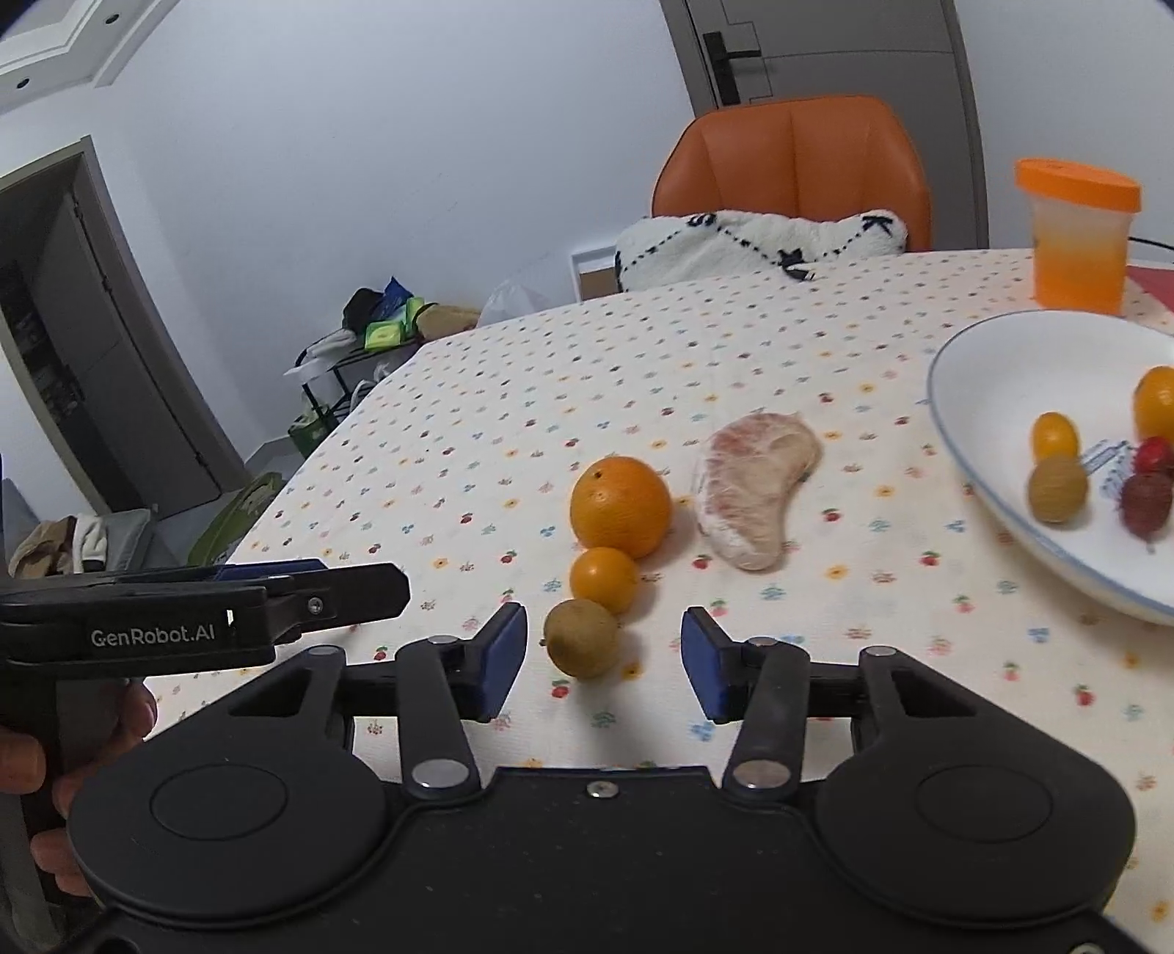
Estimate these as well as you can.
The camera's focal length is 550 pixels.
Input: For a two-finger grasp, how wide is the peeled pink segment? Answer in mm.
Output: roughly 40 millimetres
Input: What does the kiwi at column 580, row 630 measure across? Answer in mm.
Output: roughly 24 millimetres
Input: Looking at this photo, what's the depth of the small orange fruit at column 605, row 577? Answer in mm.
Output: roughly 194 millimetres
Input: For the log: distance between the small orange fruit at column 605, row 577 and the white plate at column 1009, row 369? Answer in mm.
Output: roughly 221 millimetres
